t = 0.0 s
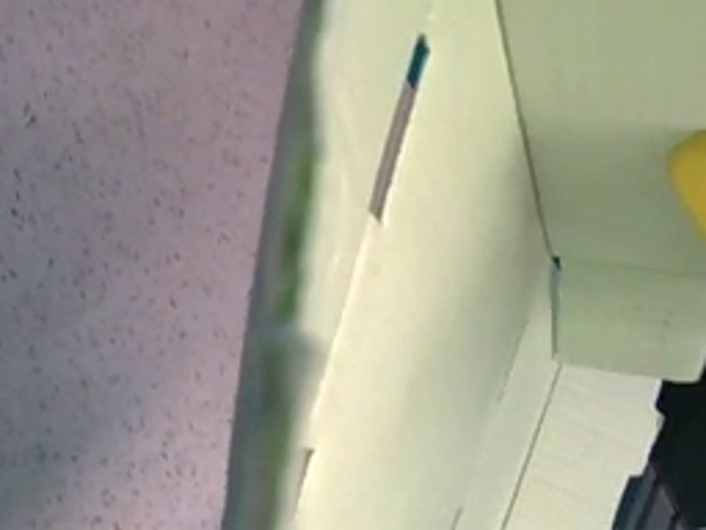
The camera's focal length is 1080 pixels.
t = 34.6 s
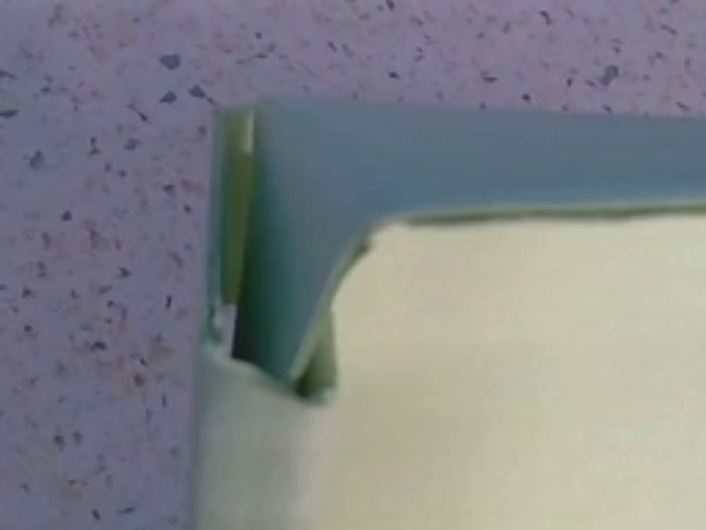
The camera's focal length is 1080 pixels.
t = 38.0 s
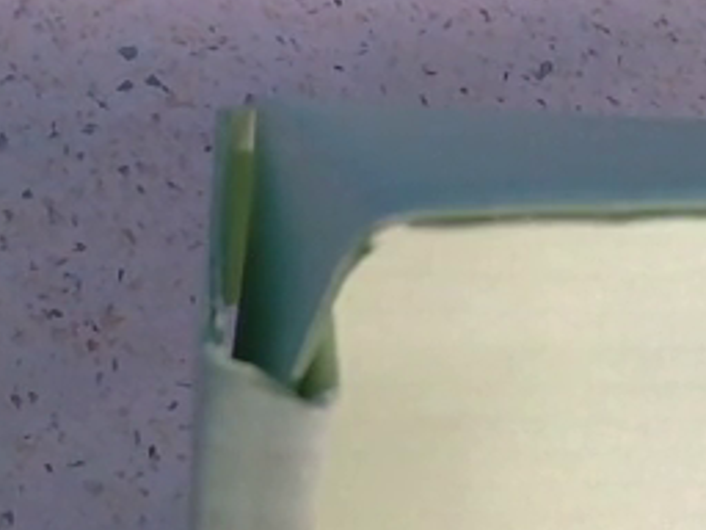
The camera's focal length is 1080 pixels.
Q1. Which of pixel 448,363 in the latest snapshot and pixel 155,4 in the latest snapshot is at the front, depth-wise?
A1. Of pixel 155,4 in the latest snapshot and pixel 448,363 in the latest snapshot, the one nearer the lens is pixel 448,363 in the latest snapshot.

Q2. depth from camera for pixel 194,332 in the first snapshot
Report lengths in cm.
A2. Pixel 194,332 in the first snapshot is at a depth of 43.6 cm.

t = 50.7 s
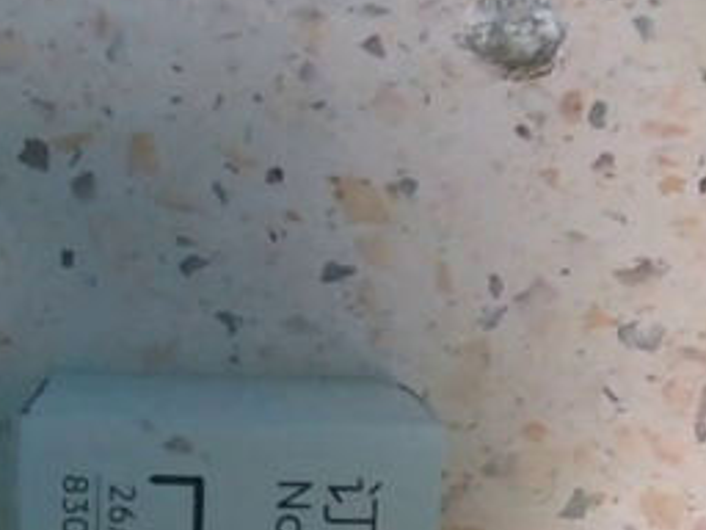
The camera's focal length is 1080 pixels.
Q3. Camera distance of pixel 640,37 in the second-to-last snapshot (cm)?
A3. From the look of it, pixel 640,37 in the second-to-last snapshot is 30.7 cm from the camera.

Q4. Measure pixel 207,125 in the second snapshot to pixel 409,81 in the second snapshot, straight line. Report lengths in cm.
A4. Going straight from pixel 207,125 in the second snapshot to pixel 409,81 in the second snapshot covers 5.0 cm.

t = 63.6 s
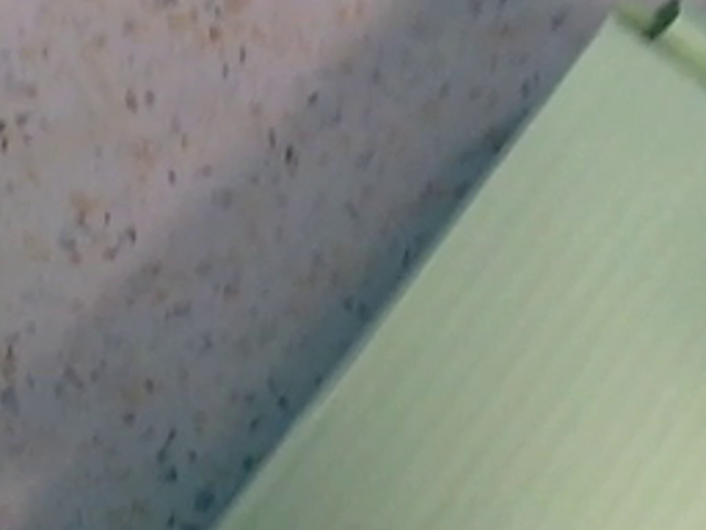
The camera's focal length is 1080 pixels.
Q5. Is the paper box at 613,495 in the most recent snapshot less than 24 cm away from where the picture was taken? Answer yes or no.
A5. yes

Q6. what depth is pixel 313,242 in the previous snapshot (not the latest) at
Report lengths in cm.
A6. Measured from the camera, pixel 313,242 in the previous snapshot (not the latest) is 8.9 cm away.

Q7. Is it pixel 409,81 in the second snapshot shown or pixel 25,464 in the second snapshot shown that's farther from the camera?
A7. Depth comparison of pixel 409,81 in the second snapshot shown and pixel 25,464 in the second snapshot shown: the farther is pixel 409,81 in the second snapshot shown.

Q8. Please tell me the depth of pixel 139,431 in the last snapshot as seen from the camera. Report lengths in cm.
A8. The distance from the camera to pixel 139,431 in the last snapshot comes out to 17.2 cm.

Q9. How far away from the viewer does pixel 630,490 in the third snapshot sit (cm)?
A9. The distance between the lens and pixel 630,490 in the third snapshot is 10.5 cm.

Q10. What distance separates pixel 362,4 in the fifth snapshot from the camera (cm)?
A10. The z-distance from the camera to pixel 362,4 in the fifth snapshot is 19.4 cm.

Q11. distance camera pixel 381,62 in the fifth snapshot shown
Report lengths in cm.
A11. The camera sees pixel 381,62 in the fifth snapshot shown at a depth of 19.3 cm.

